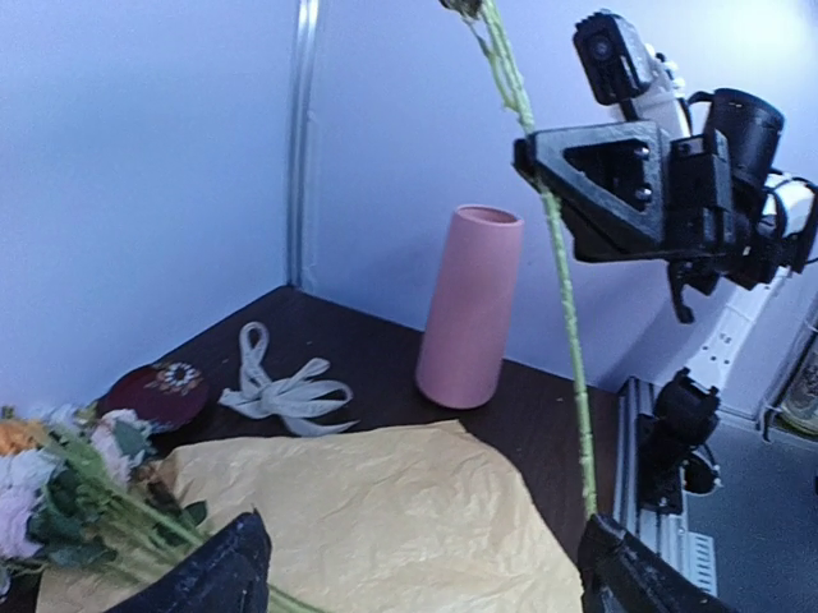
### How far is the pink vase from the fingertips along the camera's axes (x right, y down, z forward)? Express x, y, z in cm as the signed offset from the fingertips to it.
[6.0, -6.0, 44.1]

